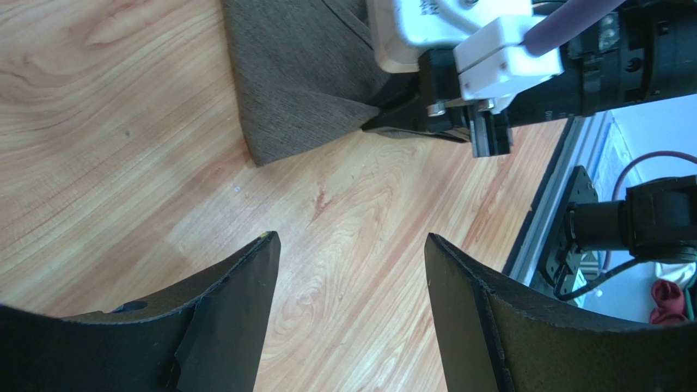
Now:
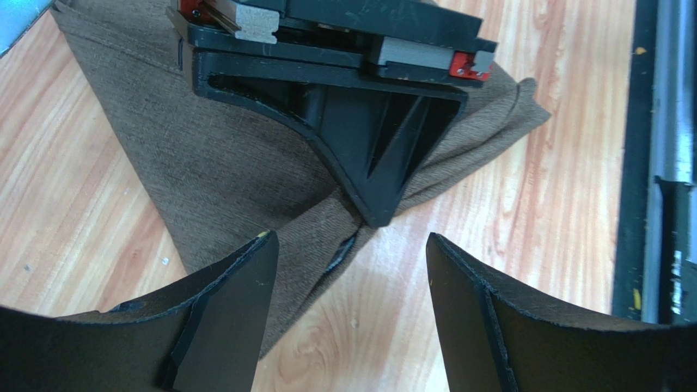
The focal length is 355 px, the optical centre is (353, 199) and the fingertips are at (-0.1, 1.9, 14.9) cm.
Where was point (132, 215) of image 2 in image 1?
[227, 138]
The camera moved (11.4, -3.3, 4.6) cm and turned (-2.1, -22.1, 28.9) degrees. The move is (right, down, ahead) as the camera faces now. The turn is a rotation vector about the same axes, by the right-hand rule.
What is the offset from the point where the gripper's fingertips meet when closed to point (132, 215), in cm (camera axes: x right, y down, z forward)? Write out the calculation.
Match in image 1: (227, 138)
Lens distortion: small
Without the rotation = (227, 138) rotated by (2.1, 22.1, -28.9) degrees = (347, 161)
Disparity in x = 347 − 132 = 215 px
Pixels from centre = 347 − 353 = -6 px
Depth = (focal length × move right − pixels from centre × move ahead) / disparity = (355 × 11.4 − (-6) × 4.6) / 215 = (4047 − (-27.6)) / 215 = 4074.6 / 215 = 19.0 cm
Right of the camera ≈ -12.0 cm
Down from the camera ≈ 0.9 cm
Offset = (right, down, depth) − fingertips = (-12.0, 0.9, 19.0) − (-0.1, 1.9, 14.9) = (-11.9, -1.0, 4.1) cm
If I closed now, would that point be between the fingertips? no
